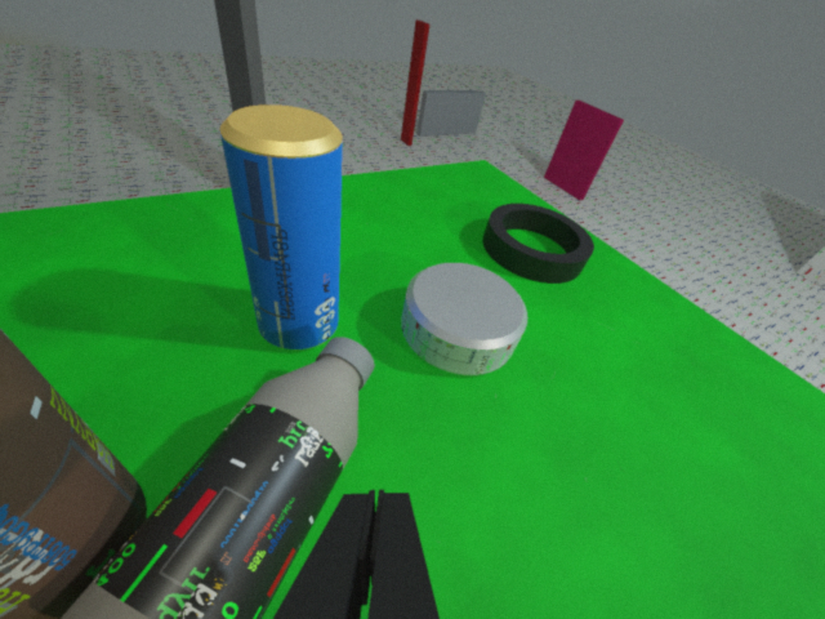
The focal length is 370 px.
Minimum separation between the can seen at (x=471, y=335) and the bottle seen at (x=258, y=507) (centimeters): 4.2
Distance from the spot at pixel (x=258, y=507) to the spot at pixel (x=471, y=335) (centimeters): 14.4
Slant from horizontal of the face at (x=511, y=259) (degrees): 90
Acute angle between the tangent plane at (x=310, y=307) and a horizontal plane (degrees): 90
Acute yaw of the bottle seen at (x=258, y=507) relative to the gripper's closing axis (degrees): 67
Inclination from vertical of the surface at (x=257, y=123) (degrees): 90
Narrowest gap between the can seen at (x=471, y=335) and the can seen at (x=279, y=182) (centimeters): 4.5
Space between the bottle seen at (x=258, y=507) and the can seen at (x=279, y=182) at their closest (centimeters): 2.1
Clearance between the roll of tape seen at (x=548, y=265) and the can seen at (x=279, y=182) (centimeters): 16.4
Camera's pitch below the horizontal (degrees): 43
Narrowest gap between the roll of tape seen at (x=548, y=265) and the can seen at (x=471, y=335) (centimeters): 5.8
